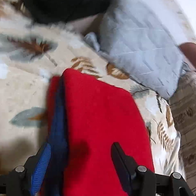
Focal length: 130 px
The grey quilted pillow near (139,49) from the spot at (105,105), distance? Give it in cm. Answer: approx 33.0 centimeters
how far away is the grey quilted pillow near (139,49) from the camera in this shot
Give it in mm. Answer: 430 millimeters, roughly.
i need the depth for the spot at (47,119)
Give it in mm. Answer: It's roughly 172 millimeters from the lens.
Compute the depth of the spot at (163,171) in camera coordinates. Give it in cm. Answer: Approximately 31.9 centimeters.
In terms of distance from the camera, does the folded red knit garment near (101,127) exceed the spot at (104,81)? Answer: Nope
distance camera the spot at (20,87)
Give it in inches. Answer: 6.4 inches, roughly.
